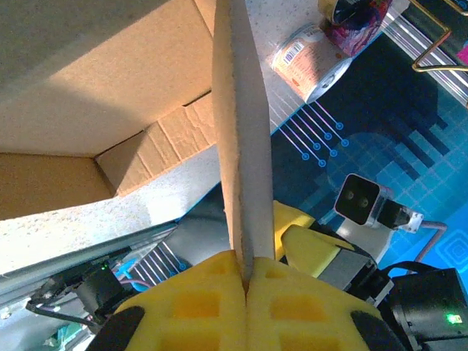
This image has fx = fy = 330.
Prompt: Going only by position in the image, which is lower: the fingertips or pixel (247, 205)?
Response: The fingertips.

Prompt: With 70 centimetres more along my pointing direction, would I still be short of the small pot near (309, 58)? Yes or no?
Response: No.

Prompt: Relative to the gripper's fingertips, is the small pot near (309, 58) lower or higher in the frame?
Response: Higher.

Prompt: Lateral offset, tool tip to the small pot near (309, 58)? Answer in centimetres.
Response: Right by 6.9 centimetres.

